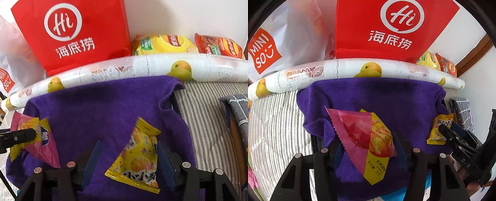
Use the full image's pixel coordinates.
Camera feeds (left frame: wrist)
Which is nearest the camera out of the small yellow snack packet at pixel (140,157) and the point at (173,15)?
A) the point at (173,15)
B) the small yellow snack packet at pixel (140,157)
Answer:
B) the small yellow snack packet at pixel (140,157)
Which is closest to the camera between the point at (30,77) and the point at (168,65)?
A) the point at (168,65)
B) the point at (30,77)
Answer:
A) the point at (168,65)
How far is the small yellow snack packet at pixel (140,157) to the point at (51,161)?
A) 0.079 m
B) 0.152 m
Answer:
B) 0.152 m
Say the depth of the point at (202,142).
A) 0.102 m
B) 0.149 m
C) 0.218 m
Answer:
B) 0.149 m
